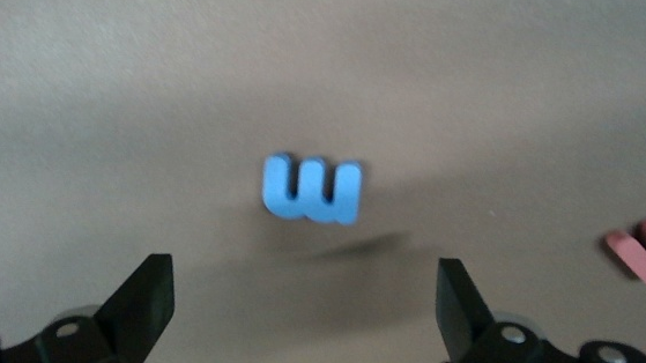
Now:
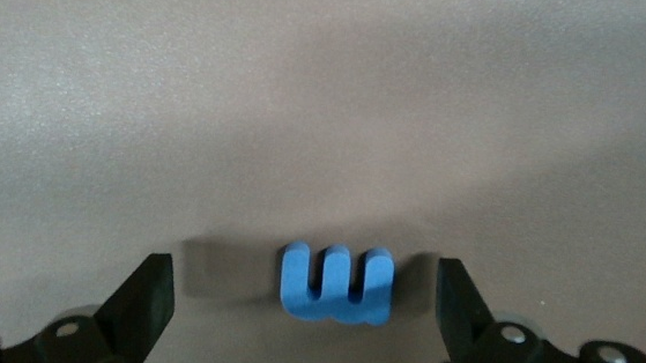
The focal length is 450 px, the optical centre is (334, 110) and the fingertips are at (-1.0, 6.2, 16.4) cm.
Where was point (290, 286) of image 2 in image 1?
[271, 187]
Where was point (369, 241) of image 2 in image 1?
[342, 153]
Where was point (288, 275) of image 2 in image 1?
[269, 179]
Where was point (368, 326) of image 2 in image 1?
[338, 225]
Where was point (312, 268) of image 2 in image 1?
[290, 172]
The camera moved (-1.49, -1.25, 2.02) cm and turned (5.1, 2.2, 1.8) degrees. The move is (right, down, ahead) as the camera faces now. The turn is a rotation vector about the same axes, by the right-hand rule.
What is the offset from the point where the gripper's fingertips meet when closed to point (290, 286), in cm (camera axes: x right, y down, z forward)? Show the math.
Match in image 1: (271, 187)
Lens distortion: small
Corrected for the turn = (271, 187) rotated by (-5.1, -2.2, -1.8) degrees = (255, 232)
Shift in y = 232 - 286 = -54 px
Pixels from centre = 232 - 110 = 122 px
Depth = (focal length * move down - pixels from centre * move ahead) / shift = (450 * (-1.25) - 122 * 2.02) / (-54) = (-562.5 - 246.44) / (-54) = -808.94 / (-54) = 15.0 cm
Right of the camera = (x - centre x) * depth / focal length = (290 - 334) * 15.0 / 450 = -1.5 cm
Down from the camera = (y - centre y) * depth / focal length = (286 - 110) * 15.0 / 450 = 5.9 cm
Offset = (right, down, depth) - fingertips = (-1.5, 5.9, 15.0) - (-1.0, 6.2, 16.4) = (-0.5, -0.3, -1.4) cm
Between the fingers? yes
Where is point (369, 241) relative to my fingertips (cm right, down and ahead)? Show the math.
Match in image 1: (342, 153)
Lens distortion: small
Corrected for the turn = (342, 153) rotated by (-5.1, -2.2, -1.8) degrees = (327, 194)
Shift in y = 194 - 241 = -47 px
Pixels from centre = 194 - 110 = 84 px
Depth = (focal length * move down - pixels from centre * move ahead) / shift = (450 * (-1.25) - 84 * 2.02) / (-47) = (-562.5 - 169.68) / (-47) = -732.18 / (-47) = 15.6 cm
Right of the camera = (x - centre x) * depth / focal length = (369 - 334) * 15.6 / 450 = 1.2 cm
Down from the camera = (y - centre y) * depth / focal length = (241 - 110) * 15.6 / 450 = 4.5 cm
Offset = (right, down, depth) - fingertips = (1.2, 4.5, 15.6) - (-1.0, 6.2, 16.4) = (2.2, -1.7, -0.8) cm
Between the fingers? maybe
